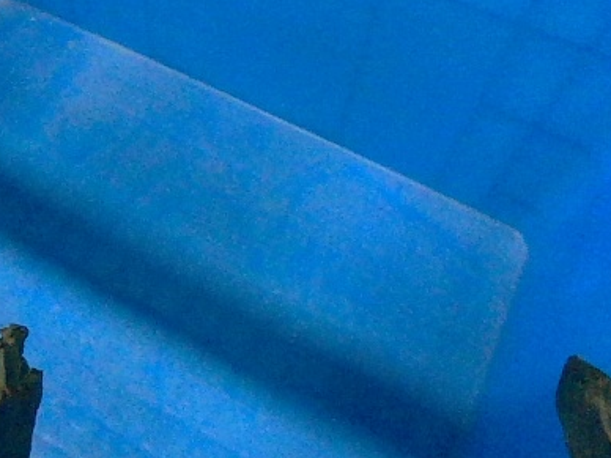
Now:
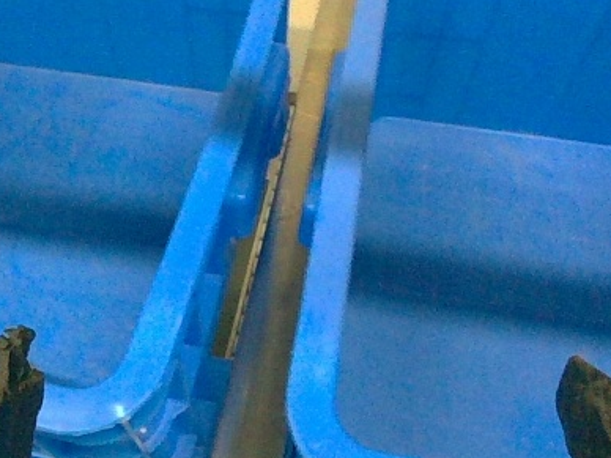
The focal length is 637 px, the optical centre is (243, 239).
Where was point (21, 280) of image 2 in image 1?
[162, 406]
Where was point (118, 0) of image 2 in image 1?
[388, 64]
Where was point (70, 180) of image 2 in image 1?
[249, 273]
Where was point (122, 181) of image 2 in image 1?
[316, 297]
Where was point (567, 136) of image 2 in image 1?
out of view
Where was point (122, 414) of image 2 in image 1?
out of view
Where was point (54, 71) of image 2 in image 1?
[255, 107]
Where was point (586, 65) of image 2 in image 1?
out of view
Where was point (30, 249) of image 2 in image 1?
[182, 361]
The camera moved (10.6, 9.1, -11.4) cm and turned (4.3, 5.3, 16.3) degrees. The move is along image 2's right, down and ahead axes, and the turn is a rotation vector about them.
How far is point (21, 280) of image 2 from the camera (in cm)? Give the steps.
In image 1: (162, 406)
Lens distortion: small
With the camera's turn undone = (162, 406) rotated by (-4.3, -5.3, -16.3) degrees = (159, 485)
Parallax in y = 485 − 280 = 205 px
Pixels from centre = 485 − 239 = 246 px
Depth = (focal length × move down − pixels from centre × move ahead) / parallax = (637 × 9.1 − 246 × (-11.4)) / 205 = (5796.7 − (-2804.4)) / 205 = 8601.1 / 205 = 42.0 cm
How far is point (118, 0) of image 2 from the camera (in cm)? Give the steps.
In image 1: (388, 64)
Lens distortion: small
With the camera's turn undone = (388, 64) rotated by (-4.3, -5.3, -16.3) degrees = (280, 92)
Parallax in x = 280 − 118 = 162 px
Pixels from centre = 280 − 243 = 37 px
Depth = (focal length × move right − pixels from centre × move ahead) / parallax = (637 × 10.6 − 37 × (-11.4)) / 162 = (6752.2 − (-421.8)) / 162 = 7174 / 162 = 44.3 cm
